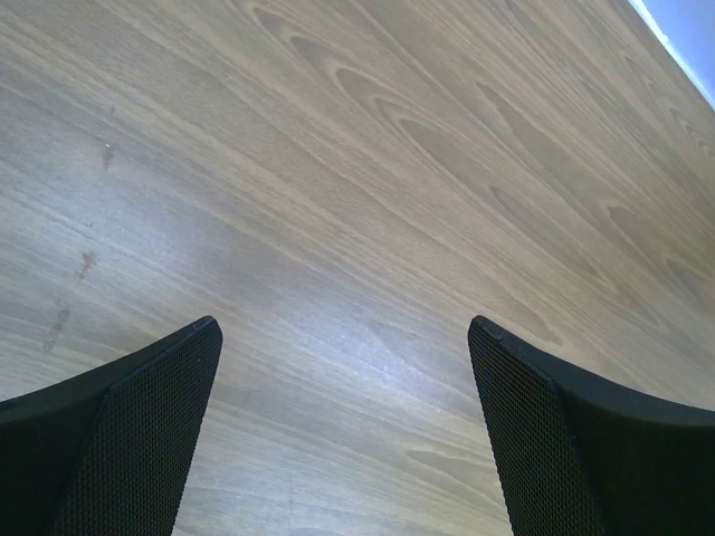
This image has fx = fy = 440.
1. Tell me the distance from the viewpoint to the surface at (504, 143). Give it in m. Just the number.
0.368
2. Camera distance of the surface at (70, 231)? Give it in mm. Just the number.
221
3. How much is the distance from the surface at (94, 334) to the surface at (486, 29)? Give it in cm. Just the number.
37.1
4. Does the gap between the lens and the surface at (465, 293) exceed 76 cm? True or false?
False.
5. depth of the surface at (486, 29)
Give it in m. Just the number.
0.368
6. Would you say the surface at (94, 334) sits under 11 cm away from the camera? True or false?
False.
